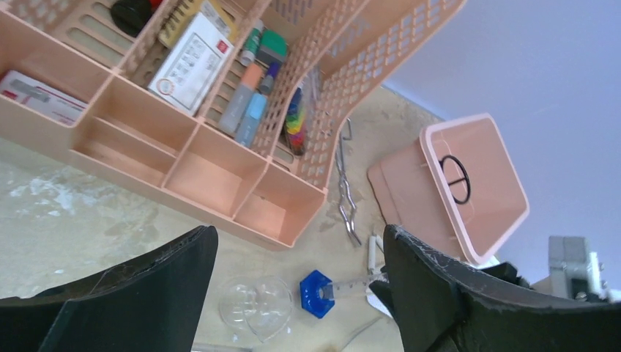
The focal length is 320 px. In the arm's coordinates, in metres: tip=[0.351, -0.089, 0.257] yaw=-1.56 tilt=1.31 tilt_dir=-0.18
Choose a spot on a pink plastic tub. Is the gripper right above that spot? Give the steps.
Pink plastic tub: at (434, 196)
Where the gripper would land: (169, 278)
Gap right in the image ~ 0.316 m
Gap up in the image ~ 0.128 m
Image right, in the arm's axes = (cos(yaw), sin(yaw)) = (cos(-1.56), sin(-1.56)) = (0.011, -1.000)
Image up, in the arm's axes = (-sin(yaw), cos(yaw)) = (1.000, 0.011)
Move = gap right * image right + gap up * image up = 0.316 * (0.011, -1.000) + 0.128 * (1.000, 0.011) = (0.131, -0.315) m
New position = tip + move = (0.351, -0.089) + (0.131, -0.315) = (0.482, -0.404) m
Distance to move = sqrt(0.131**2 + (-0.315)**2) = 0.341 m
Lined up (within 0.02 m)? 0.341 >= 0.02, so no
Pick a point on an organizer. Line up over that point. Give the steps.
Organizer: at (222, 176)
Where the gripper would land: (169, 278)
Gap right in the image ~ 0.032 m
Gap up in the image ~ 0.115 m
Image right, in the arm's axes = (cos(yaw), sin(yaw)) = (cos(-1.56), sin(-1.56)) = (0.011, -1.000)
Image up, in the arm's axes = (-sin(yaw), cos(yaw)) = (1.000, 0.011)
Move = gap right * image right + gap up * image up = 0.032 * (0.011, -1.000) + 0.115 * (1.000, 0.011) = (0.115, -0.031) m
New position = tip + move = (0.351, -0.089) + (0.115, -0.031) = (0.466, -0.120) m
Distance to move = sqrt(0.115**2 + (-0.031)**2) = 0.119 m
Already lined up (within 0.02 m)? 0.119 >= 0.02, so no
